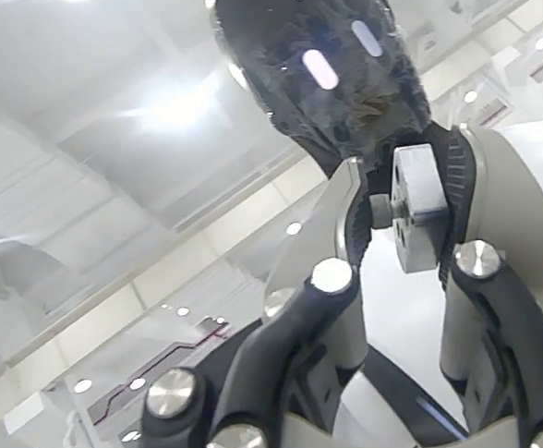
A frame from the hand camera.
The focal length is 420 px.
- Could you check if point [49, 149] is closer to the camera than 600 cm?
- Yes
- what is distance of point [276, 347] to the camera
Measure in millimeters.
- 79 mm from the camera.
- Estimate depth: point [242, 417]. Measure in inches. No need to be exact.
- Roughly 3 in.
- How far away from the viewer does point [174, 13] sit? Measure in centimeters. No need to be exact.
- Roughly 284 cm from the viewpoint.
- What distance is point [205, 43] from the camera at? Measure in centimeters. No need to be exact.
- Point [205, 43] sits about 308 cm away.
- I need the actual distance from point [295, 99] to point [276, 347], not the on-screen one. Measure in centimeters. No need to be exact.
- Around 34 cm, point to point.
